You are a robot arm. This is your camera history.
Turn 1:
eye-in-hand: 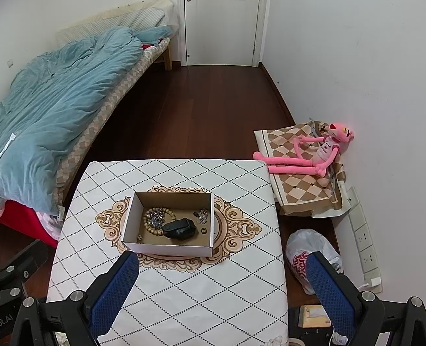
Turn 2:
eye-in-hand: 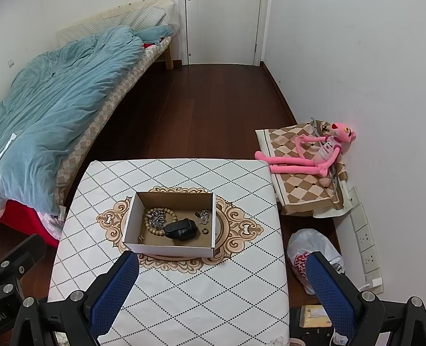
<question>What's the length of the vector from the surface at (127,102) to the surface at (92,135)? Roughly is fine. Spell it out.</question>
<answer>forty-two inches</answer>
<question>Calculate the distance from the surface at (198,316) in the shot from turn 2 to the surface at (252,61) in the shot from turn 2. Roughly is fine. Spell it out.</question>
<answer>one hundred inches</answer>
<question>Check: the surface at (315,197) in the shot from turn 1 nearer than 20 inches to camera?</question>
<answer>nope</answer>
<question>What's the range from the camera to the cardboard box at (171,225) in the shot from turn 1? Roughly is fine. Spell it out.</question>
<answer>fifteen inches</answer>
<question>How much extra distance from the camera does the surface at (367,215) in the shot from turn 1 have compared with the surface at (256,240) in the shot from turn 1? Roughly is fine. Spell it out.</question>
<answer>six inches</answer>
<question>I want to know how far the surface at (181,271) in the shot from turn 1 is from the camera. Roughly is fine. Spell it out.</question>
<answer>fifteen inches</answer>
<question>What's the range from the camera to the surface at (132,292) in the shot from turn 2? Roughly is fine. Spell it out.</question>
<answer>thirteen inches</answer>
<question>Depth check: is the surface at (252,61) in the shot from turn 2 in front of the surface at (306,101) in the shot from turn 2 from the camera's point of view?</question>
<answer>nope</answer>
